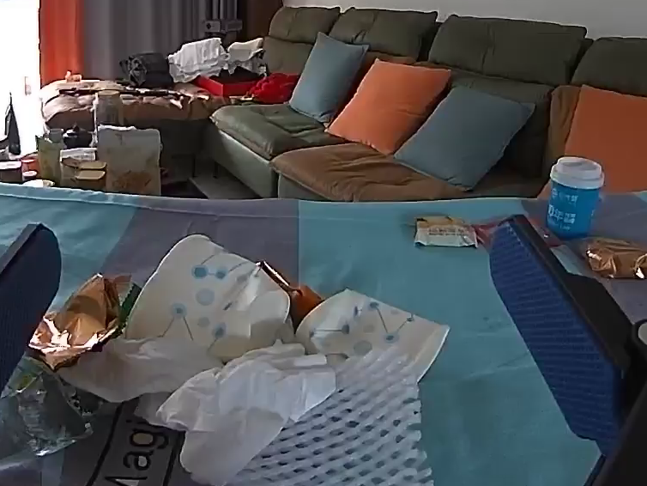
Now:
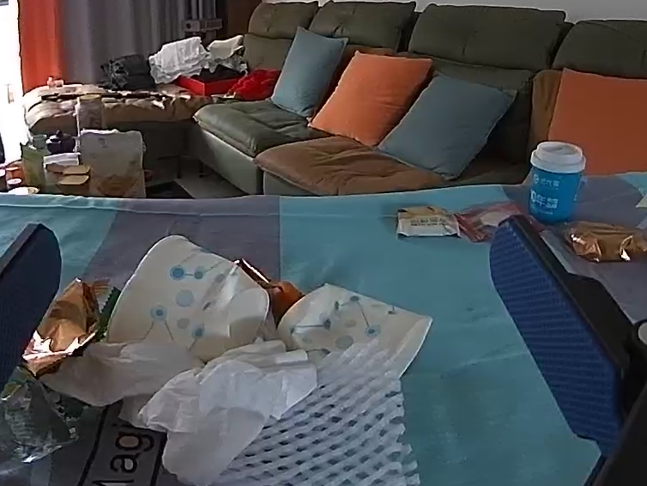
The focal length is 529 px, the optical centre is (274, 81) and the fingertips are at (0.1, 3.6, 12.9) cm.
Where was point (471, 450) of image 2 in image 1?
[484, 458]
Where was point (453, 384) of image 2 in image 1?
[468, 392]
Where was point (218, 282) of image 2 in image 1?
[240, 282]
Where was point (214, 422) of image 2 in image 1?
[233, 421]
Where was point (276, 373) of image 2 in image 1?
[296, 376]
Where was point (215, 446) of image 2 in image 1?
[233, 445]
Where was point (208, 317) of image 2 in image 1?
[228, 317]
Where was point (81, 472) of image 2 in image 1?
[93, 468]
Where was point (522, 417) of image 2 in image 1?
[534, 427]
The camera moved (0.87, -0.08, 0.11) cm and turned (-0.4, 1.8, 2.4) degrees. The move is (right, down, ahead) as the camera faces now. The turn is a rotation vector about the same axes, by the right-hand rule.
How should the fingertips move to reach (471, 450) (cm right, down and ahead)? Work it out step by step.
Same point in image 1: (484, 458)
Lens distortion: too large to triangulate
Estimated depth ≈ 21.7 cm
Right of the camera ≈ 10.5 cm
Down from the camera ≈ 19.7 cm
Offset = (right, down, depth) − fingertips = (10.5, 19.7, 21.7) − (0.1, 3.6, 12.9) = (10.4, 16.1, 8.8) cm
If I closed now, would that point be between the fingertips? no
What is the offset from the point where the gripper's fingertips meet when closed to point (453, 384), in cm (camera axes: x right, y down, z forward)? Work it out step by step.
Same point in image 1: (468, 392)
Lens distortion: too large to triangulate
Estimated depth ≈ 27.5 cm
Right of the camera ≈ 11.1 cm
Down from the camera ≈ 18.7 cm
Offset = (right, down, depth) − fingertips = (11.1, 18.7, 27.5) − (0.1, 3.6, 12.9) = (11.0, 15.1, 14.6) cm
If I closed now, would that point be between the fingertips? no
